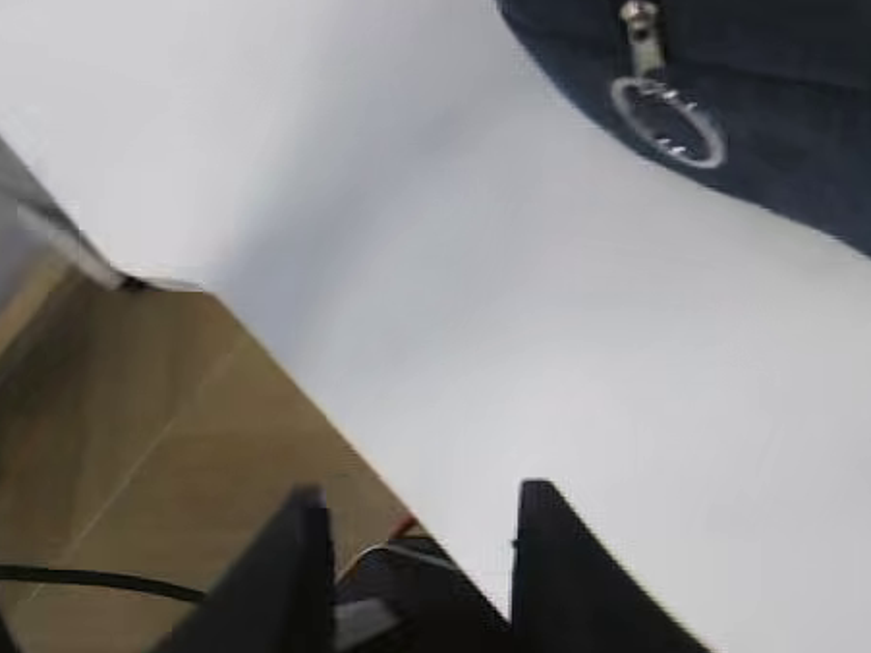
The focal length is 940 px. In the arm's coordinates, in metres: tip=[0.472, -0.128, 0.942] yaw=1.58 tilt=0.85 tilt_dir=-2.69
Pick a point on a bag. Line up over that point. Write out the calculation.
Bag: pixel (833, 74)
Where the gripper would land: (672, 611)
Offset right in the picture ≈ 0.060 m
Offset up in the picture ≈ 0.095 m
Picture right, in the arm's axes = (cos(yaw), sin(yaw)) = (cos(1.58), sin(1.58)) = (-0.009, 1.000)
Picture up, in the arm's axes = (-sin(yaw), cos(yaw)) = (-1.000, -0.009)
Move = offset right × picture right + offset up × picture up = 0.060 × (-0.009, 1.000) + 0.095 × (-1.000, -0.009) = (-0.096, 0.059) m
Target = tip + move = (0.472, -0.128) + (-0.096, 0.059) = (0.376, -0.069) m
Distance to move = √((-0.096)² + 0.059²) = 0.113 m
Lined up already (within 0.02 m)? 0.113 ≥ 0.02, so no
